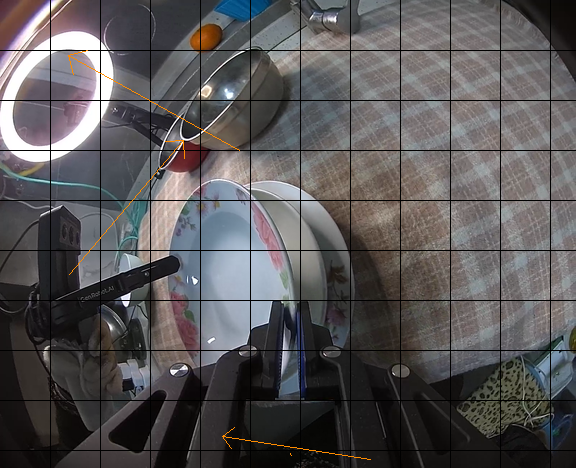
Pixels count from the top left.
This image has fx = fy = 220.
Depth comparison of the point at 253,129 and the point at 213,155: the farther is the point at 213,155.
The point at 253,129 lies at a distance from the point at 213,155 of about 119 mm.
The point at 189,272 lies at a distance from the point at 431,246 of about 225 mm.
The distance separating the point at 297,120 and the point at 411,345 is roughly 242 mm.
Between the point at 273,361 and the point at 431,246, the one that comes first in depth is the point at 273,361.
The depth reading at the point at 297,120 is 215 mm.
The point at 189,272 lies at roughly 219 mm from the camera.
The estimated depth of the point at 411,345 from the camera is 137 mm.
